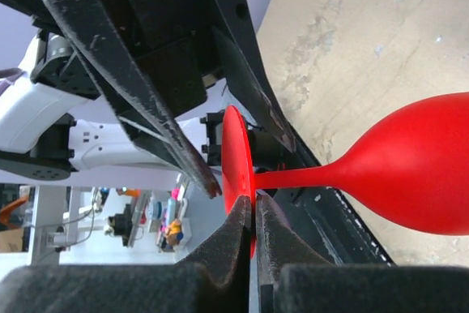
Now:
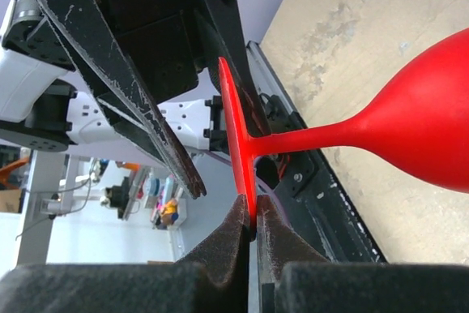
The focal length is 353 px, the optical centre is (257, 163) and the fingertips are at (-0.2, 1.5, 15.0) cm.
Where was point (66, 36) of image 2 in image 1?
[93, 62]
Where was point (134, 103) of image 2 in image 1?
[153, 115]
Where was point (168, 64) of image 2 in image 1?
[179, 82]
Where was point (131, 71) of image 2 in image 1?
[149, 88]
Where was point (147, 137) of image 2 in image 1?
[164, 148]
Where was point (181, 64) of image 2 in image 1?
[191, 81]
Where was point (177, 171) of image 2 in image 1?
[195, 173]
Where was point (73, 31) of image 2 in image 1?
[98, 57]
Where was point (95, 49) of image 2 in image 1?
[117, 70]
